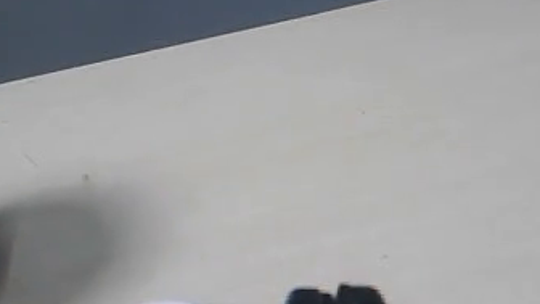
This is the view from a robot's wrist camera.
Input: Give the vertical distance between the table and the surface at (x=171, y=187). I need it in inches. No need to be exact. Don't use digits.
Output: Zero inches
